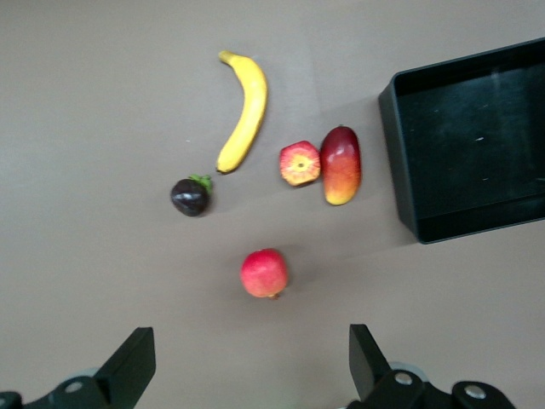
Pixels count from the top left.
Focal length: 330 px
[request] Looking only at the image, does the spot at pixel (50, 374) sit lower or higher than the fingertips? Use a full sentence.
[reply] In the image, the spot at pixel (50, 374) appears lower than the fingertips.
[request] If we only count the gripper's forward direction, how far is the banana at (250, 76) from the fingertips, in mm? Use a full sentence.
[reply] The approach depth from the fingertips to the banana at (250, 76) is about 359 mm.
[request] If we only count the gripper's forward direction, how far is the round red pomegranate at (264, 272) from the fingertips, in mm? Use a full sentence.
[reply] The approach depth from the fingertips to the round red pomegranate at (264, 272) is about 358 mm.
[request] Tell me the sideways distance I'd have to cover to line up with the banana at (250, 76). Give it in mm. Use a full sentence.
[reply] The left/right gap between the gripper fingers and the banana at (250, 76) measures 27 mm left.
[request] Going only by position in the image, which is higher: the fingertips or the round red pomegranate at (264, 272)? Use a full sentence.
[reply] The round red pomegranate at (264, 272) is higher in the image.
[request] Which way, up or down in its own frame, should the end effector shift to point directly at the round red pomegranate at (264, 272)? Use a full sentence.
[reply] To aim directly at the round red pomegranate at (264, 272), the end effector must shift, in its own frame, down.
